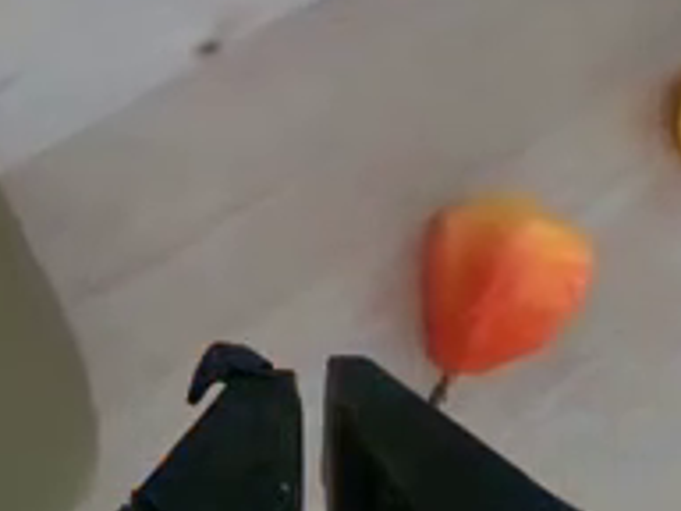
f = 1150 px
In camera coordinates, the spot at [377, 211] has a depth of 226mm.
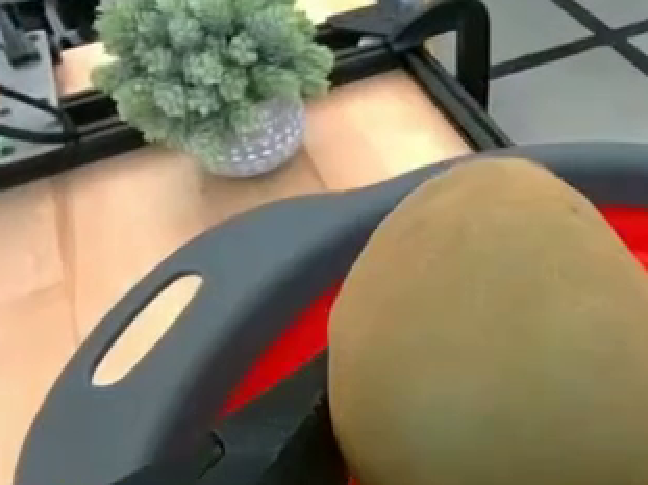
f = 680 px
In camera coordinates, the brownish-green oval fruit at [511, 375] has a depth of 70mm.
